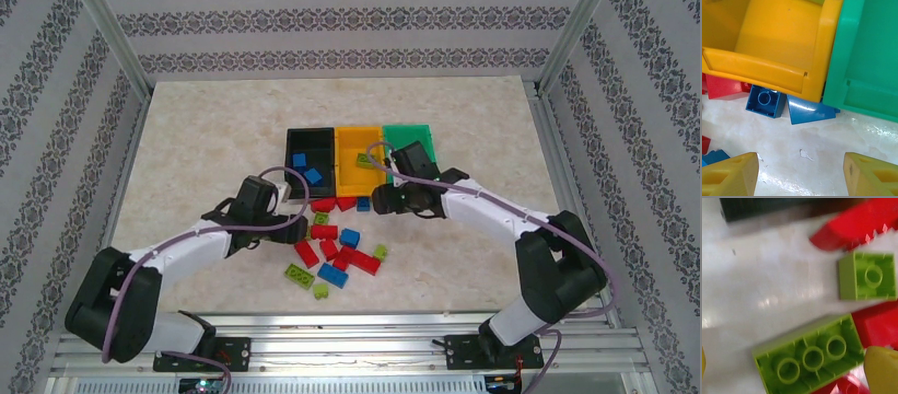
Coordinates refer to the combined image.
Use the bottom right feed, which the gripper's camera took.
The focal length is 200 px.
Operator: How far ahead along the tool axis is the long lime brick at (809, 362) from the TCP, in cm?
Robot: 2.0
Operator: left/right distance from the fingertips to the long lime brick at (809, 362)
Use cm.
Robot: right: 1.5
